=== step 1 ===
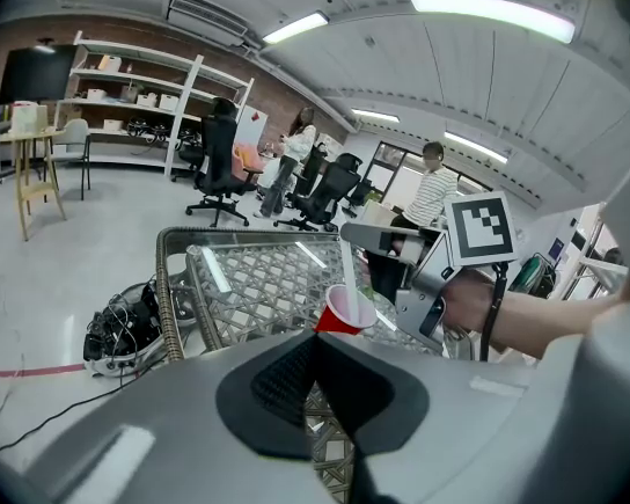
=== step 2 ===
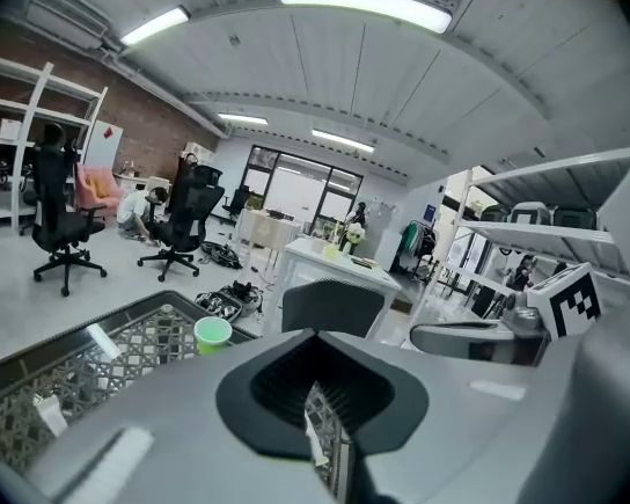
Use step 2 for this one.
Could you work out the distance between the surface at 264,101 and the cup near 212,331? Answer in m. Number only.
3.94
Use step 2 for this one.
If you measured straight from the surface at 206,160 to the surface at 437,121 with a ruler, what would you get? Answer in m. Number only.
5.60
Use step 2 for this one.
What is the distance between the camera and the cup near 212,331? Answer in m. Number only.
0.31
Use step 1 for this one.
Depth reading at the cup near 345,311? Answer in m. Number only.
0.26
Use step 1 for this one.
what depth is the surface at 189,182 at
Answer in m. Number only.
2.42
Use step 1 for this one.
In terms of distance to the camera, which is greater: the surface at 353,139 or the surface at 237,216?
surface at 353,139
